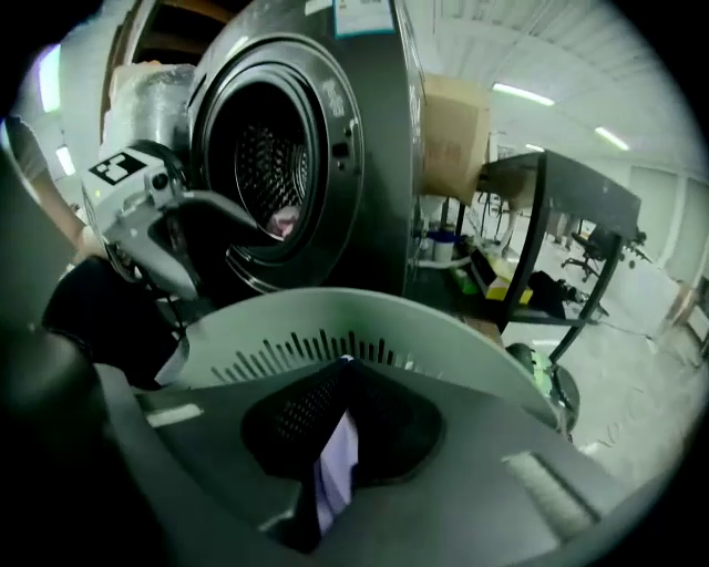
### Estimate the camera's range to the point at (461,188).
[A] 0.400 m
[B] 1.473 m
[C] 0.618 m
[D] 0.954 m
C

### Find the distance between the point at (335,212) and the camera.
[A] 0.147 m
[B] 0.214 m
B

### In this picture, how far from the camera is the point at (435,358)?
[A] 0.040 m
[B] 0.143 m
[C] 0.270 m
[D] 0.076 m
B

### Report the depth value at the point at (309,243).
[A] 1.008 m
[B] 0.260 m
[C] 0.642 m
[D] 0.408 m
B

### From this vantage point, how far off is the point at (468,142)?
[A] 1.974 m
[B] 3.953 m
[C] 0.986 m
[D] 0.492 m
D

